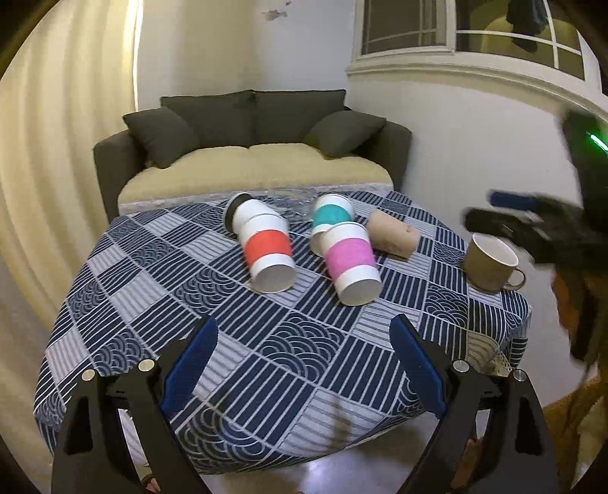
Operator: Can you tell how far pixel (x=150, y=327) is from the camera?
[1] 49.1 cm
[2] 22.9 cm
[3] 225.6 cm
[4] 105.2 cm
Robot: 2
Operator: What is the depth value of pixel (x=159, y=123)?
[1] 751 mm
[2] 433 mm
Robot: 1
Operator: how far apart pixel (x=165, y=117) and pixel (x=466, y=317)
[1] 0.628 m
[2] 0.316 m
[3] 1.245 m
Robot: 3
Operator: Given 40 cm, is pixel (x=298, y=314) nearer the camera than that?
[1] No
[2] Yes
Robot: 2
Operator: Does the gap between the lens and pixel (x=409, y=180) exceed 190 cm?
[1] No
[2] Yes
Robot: 1
